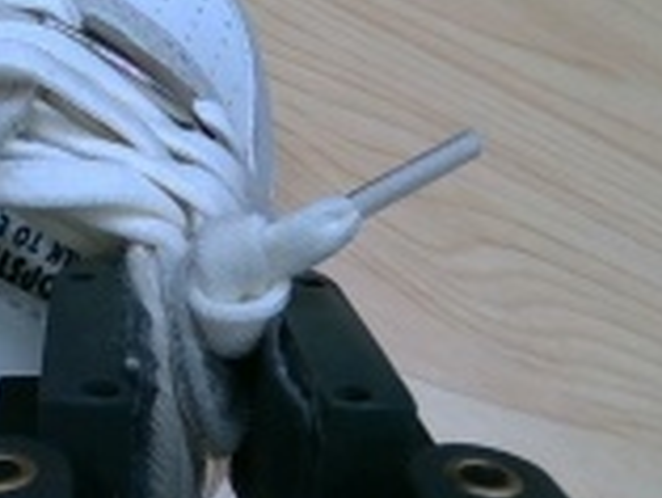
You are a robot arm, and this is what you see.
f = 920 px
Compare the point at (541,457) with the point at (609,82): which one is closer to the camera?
The point at (541,457).
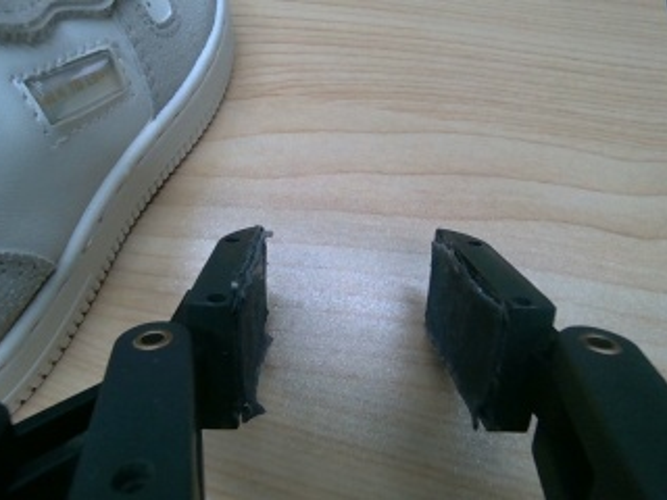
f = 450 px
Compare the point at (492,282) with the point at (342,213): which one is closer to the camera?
The point at (492,282).
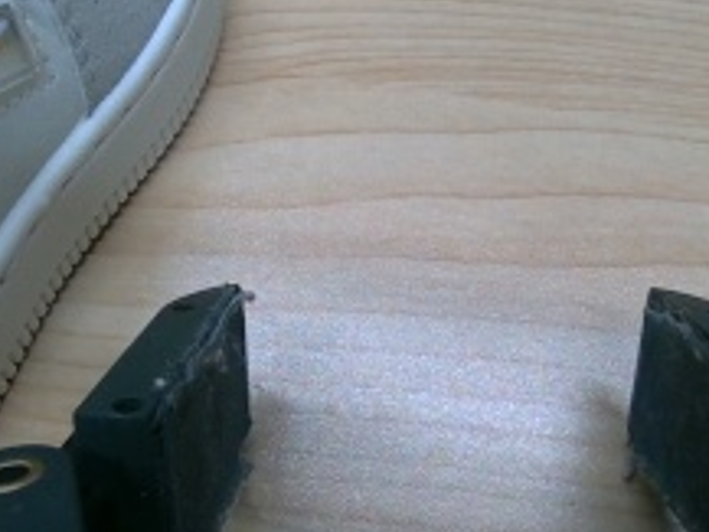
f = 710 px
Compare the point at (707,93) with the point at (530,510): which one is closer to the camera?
The point at (530,510).
